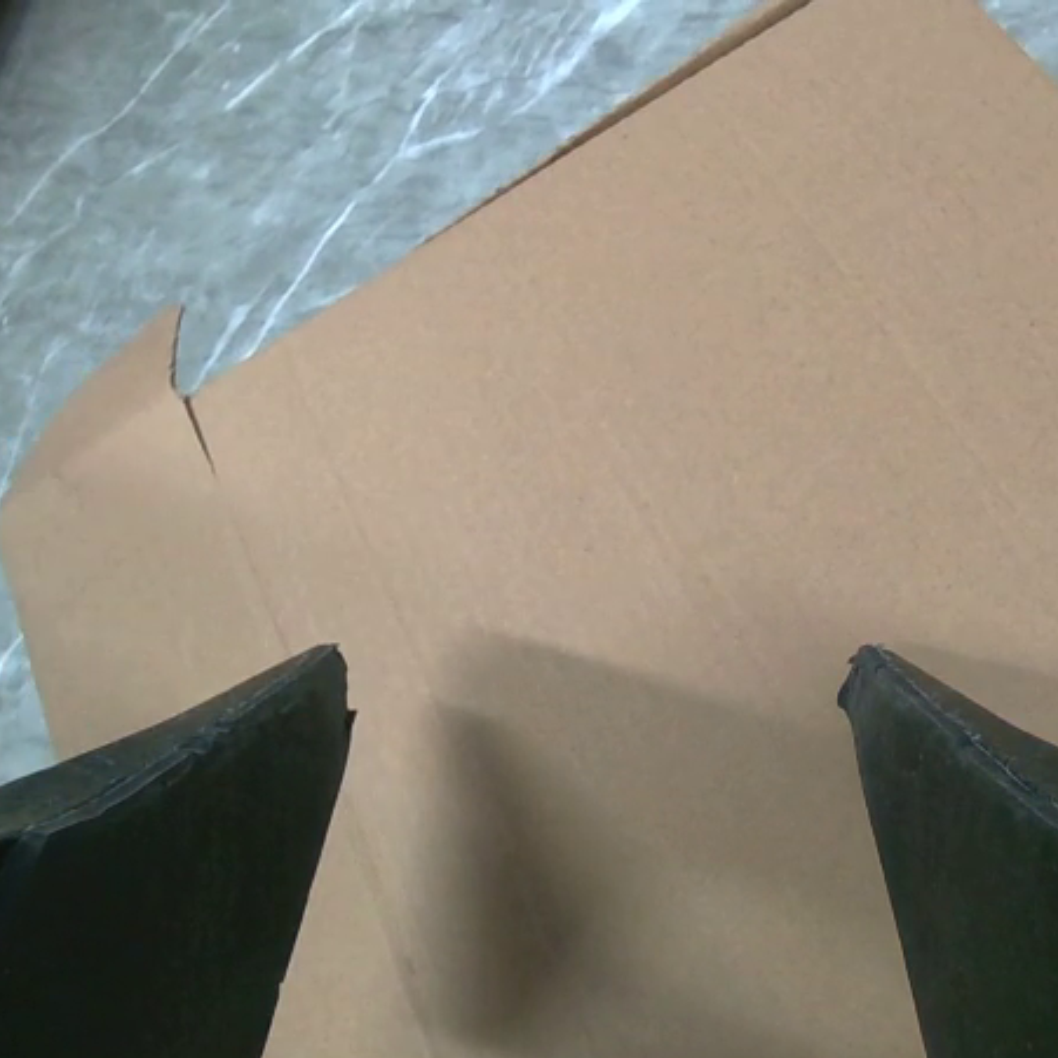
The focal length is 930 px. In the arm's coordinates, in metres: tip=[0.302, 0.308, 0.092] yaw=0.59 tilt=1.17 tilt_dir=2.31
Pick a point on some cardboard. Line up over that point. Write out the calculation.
Cardboard: pixel (838, 357)
Spot straight below the gripper: (634, 686)
Error right in the image ≈ 0.040 m
Error up in the image ≈ 0.059 m
Image right, in the arm's axes = (cos(yaw), sin(yaw)) = (cos(0.59), sin(0.59)) = (0.831, 0.556)
Image up, in the arm's axes = (-sin(yaw), cos(yaw)) = (-0.556, 0.831)
Move = error right × image right + error up × image up = 0.040 × (0.831, 0.556) + 0.059 × (-0.556, 0.831) = (0.000, 0.071) m
Goal = tip + move = (0.302, 0.308) + (0.000, 0.071) = (0.302, 0.379) m
Length of the move = √(0.000² + 0.071²) = 0.071 m
Lined up to begin with (within 0.02 m)? 0.071 ≥ 0.02, so no
